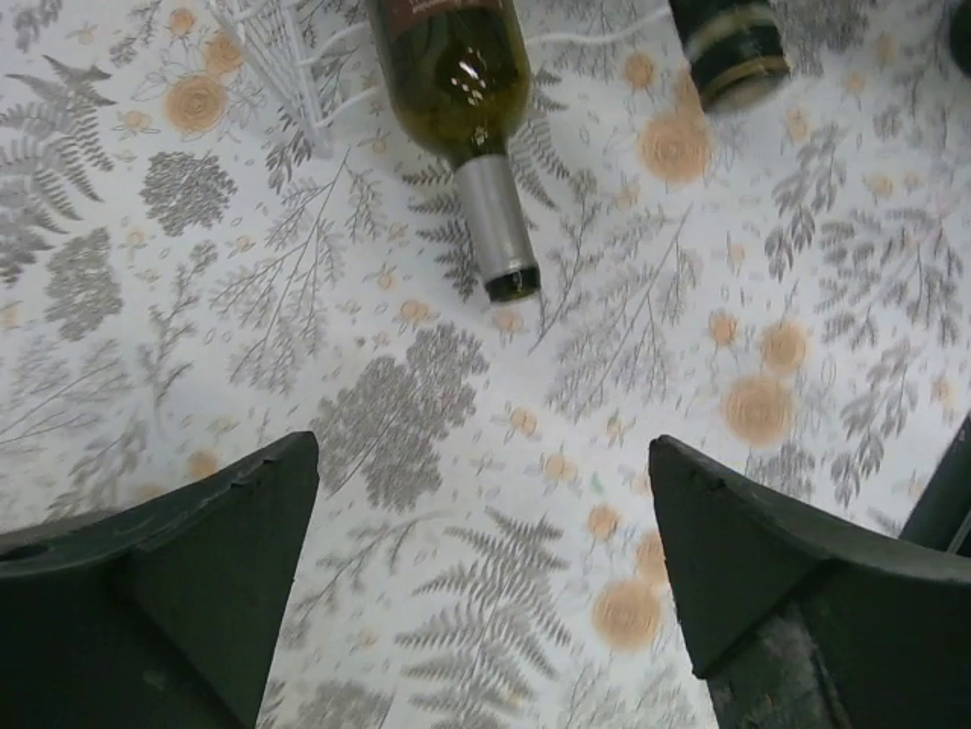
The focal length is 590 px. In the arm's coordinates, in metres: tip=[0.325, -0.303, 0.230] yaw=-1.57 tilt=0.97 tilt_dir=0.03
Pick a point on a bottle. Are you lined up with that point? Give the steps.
Bottle: at (730, 37)
Spot straight below the gripper: (497, 439)
Gap right in the image: about 0.078 m
Gap up in the image: about 0.131 m
Image right, in the arm's axes = (cos(yaw), sin(yaw)) = (cos(-1.57), sin(-1.57)) = (0.001, -1.000)
Image up, in the arm's axes = (-sin(yaw), cos(yaw)) = (1.000, 0.001)
Move = gap right * image right + gap up * image up = 0.078 * (0.001, -1.000) + 0.131 * (1.000, 0.001) = (0.131, -0.078) m
Goal = tip + move = (0.325, -0.303) + (0.131, -0.078) = (0.456, -0.381) m
Distance to move = sqrt(0.131^2 + (-0.078)^2) = 0.152 m
Lined up (within 0.02 m)? 0.152 >= 0.02, so no
